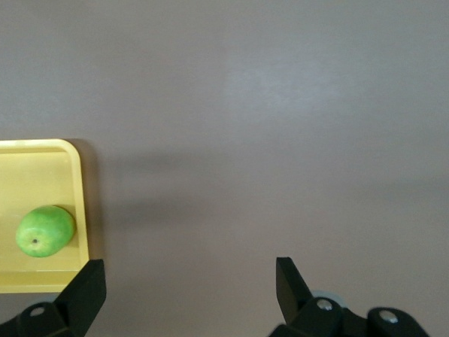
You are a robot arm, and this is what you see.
Prompt: lateral offset of the green apple from the gripper fingers?
Response: 0.235m left.

Prompt: Let me know the depth of the green apple.
Response: 0.439m.

